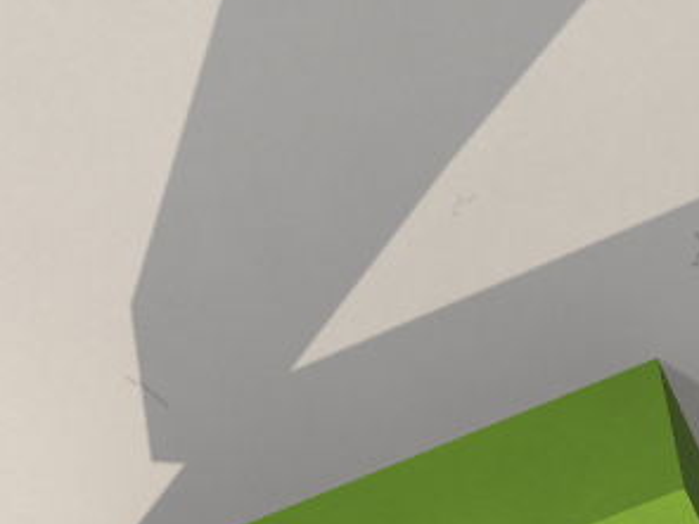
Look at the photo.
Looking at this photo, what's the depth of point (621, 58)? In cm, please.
12.7 centimetres.
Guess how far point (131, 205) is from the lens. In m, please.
0.137 metres.
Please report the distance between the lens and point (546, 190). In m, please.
0.132 metres.
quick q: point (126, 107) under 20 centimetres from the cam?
Yes.
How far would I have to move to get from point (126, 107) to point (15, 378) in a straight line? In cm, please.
3.0 centimetres.
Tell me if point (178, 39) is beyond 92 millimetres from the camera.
Yes.
